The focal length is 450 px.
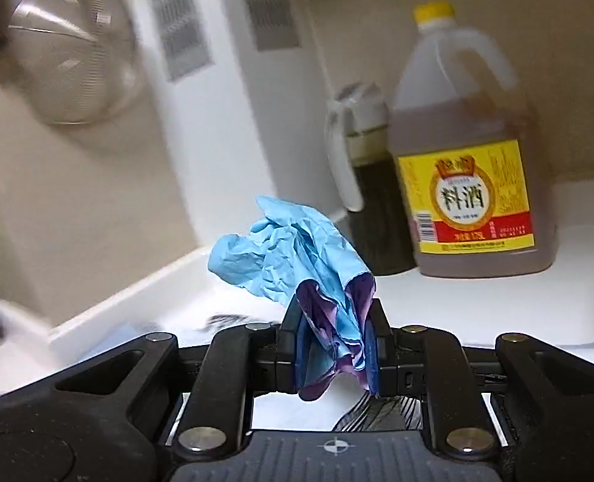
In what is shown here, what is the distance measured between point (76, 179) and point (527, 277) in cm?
46.6

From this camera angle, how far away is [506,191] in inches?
13.57

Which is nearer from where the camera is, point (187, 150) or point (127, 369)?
point (127, 369)

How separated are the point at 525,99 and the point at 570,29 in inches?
4.26

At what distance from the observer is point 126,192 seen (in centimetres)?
51.3

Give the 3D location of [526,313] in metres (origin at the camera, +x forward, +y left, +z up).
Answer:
(0.312, -0.170, -0.058)

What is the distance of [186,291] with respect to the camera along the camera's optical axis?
550mm

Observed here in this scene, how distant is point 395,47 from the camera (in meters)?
0.465

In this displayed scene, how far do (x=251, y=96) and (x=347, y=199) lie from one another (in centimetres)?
14.6

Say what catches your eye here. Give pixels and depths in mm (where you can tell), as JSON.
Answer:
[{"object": "crumpled blue glove", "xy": [294, 251]}, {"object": "dark oil dispenser", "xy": [373, 184], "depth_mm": 440}, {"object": "yellow-capped jug", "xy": [470, 160], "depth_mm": 351}, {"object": "wire strainer", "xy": [69, 57]}]

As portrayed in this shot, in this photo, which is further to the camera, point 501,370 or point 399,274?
point 399,274

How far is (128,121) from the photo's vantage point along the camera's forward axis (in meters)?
0.512

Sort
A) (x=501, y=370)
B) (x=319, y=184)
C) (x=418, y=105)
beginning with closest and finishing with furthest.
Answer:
1. (x=501, y=370)
2. (x=418, y=105)
3. (x=319, y=184)

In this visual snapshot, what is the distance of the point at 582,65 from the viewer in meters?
0.355

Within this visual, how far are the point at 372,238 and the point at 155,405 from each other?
40.3cm

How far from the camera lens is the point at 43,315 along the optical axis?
43.5 cm

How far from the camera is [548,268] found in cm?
36.1

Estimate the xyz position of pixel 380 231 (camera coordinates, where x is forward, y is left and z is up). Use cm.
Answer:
(45.4, -8.3, 0.9)
